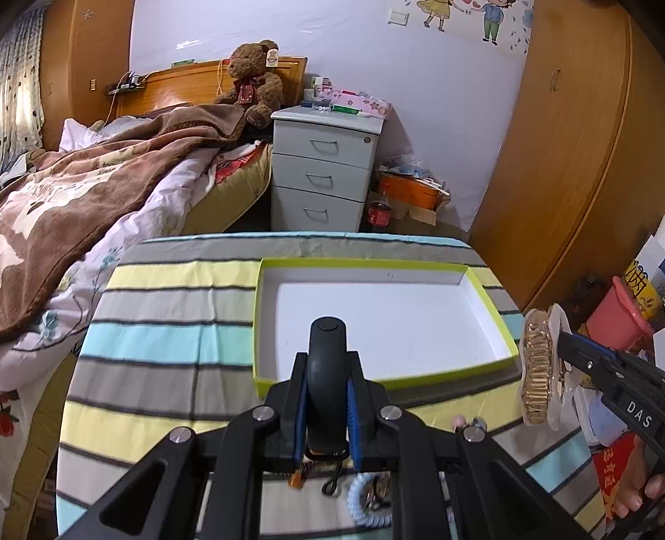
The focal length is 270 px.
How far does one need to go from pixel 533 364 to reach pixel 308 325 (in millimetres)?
212

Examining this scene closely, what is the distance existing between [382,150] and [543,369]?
4.469 ft

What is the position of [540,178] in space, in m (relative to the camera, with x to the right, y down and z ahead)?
(0.728, -0.338, 0.713)

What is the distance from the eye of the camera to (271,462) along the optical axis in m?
0.057

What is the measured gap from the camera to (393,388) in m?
0.227

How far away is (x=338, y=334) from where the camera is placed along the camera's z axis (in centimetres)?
10.3

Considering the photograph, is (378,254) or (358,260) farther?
(378,254)

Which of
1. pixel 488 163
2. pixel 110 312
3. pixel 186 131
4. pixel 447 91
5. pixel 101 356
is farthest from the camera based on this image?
pixel 488 163

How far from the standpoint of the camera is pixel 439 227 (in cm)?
149.0

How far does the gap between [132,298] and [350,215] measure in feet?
3.023

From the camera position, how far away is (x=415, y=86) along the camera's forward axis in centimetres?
108.1

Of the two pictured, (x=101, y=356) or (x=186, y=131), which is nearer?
(x=101, y=356)

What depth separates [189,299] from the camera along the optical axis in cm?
27.8

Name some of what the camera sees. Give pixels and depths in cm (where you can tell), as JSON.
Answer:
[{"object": "black wristband", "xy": [326, 339], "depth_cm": 9.9}, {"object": "lime-green tray", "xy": [396, 313], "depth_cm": 30.8}, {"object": "brown blanket", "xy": [85, 198]}, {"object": "grey drawer cabinet", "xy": [324, 180], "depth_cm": 101.5}, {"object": "blue spiral hair tie", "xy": [358, 503]}]

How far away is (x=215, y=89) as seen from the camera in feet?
3.922

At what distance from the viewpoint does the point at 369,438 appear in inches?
2.52

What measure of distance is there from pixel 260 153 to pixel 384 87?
71.6 cm

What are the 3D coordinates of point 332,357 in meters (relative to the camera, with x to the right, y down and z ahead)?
(0.000, 0.031, 0.093)
